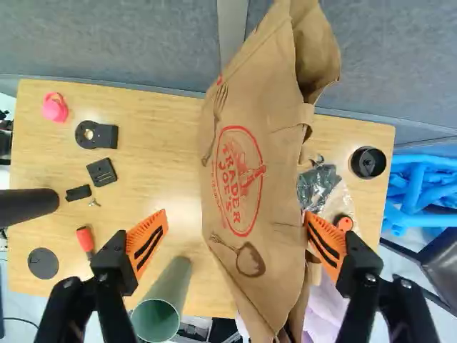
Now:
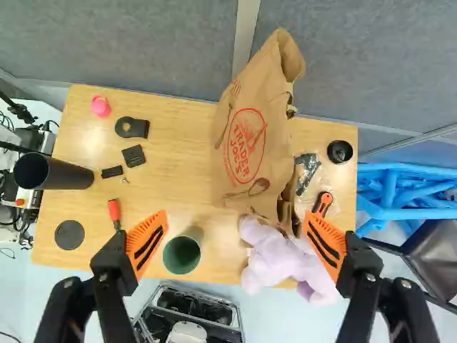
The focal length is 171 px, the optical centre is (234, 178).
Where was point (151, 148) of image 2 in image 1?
[122, 161]
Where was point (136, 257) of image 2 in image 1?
on the gripper
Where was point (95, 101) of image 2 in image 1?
[48, 101]
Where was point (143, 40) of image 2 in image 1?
[78, 16]
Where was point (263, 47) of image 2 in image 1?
[262, 23]
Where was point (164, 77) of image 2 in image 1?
[128, 65]
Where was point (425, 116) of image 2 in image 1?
out of view
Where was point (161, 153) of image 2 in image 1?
[136, 168]
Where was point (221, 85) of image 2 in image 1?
[208, 73]
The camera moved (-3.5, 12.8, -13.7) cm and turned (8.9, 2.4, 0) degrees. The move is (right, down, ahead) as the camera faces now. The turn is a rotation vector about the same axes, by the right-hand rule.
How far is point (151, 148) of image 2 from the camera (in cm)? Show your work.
Same point in image 1: (122, 161)
Lens distortion: small
With the camera's turn undone = (122, 161) rotated by (-8.9, -2.4, 0) degrees = (112, 188)
Disparity in y = 188 - 148 = 40 px
Pixels from centre = 188 - 178 = 10 px
Depth = (focal length * move down - pixels from centre * move ahead) / disparity = (171 * 12.8 - 10 * (-13.7)) / 40 = (2188.8 - (-137)) / 40 = 2325.8 / 40 = 58.1 cm
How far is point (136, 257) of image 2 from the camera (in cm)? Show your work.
Same point in image 1: it moves with the camera, so can't triangulate
Depth ≈ 12.4 cm
